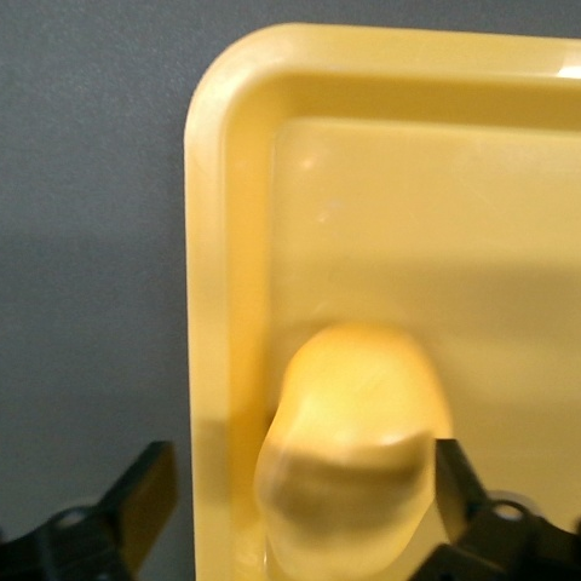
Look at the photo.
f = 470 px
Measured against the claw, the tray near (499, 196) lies right.
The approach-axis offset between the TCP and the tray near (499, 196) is 1 inch.
